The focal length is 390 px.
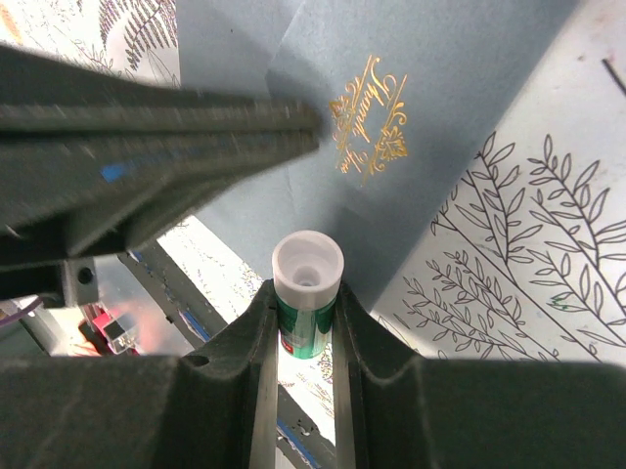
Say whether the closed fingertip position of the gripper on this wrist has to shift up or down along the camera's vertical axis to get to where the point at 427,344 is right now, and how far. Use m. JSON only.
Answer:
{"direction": "down", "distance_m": 0.018}

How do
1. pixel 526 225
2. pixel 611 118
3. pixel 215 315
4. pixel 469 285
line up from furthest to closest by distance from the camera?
pixel 215 315 → pixel 469 285 → pixel 526 225 → pixel 611 118

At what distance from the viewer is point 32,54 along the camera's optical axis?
7.7 cm

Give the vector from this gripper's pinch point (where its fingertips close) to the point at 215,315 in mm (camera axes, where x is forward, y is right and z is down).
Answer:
(132, -70, 37)

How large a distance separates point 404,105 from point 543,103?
0.03 m

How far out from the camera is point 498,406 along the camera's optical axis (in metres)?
0.03

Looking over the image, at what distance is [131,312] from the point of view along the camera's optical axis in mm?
529

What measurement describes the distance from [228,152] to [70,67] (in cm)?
3.6

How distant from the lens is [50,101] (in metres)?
0.08

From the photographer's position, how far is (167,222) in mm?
126

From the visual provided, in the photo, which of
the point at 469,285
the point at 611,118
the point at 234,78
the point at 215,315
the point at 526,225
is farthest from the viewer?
the point at 215,315

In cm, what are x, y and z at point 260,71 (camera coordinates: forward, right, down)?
(11.9, -1.6, -5.2)

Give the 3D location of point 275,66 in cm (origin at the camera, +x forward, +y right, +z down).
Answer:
(11.4, -1.1, -5.1)

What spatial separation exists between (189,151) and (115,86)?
2.0 cm

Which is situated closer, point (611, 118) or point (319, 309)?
point (611, 118)

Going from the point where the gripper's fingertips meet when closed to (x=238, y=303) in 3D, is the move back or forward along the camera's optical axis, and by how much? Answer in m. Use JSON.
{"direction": "forward", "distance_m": 0.087}

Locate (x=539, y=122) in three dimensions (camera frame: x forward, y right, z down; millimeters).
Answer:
(76, 45, -23)

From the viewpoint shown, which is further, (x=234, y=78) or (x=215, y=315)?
(x=215, y=315)

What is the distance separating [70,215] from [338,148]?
0.08m

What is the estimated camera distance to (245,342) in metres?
0.09

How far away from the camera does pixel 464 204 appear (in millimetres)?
97

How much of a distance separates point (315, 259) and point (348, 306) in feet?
0.06

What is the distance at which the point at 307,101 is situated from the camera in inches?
4.46

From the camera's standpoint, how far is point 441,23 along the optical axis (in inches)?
3.07

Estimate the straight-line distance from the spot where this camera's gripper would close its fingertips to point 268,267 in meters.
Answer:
0.04

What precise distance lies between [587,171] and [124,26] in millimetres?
173

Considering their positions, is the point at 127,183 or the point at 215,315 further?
the point at 215,315
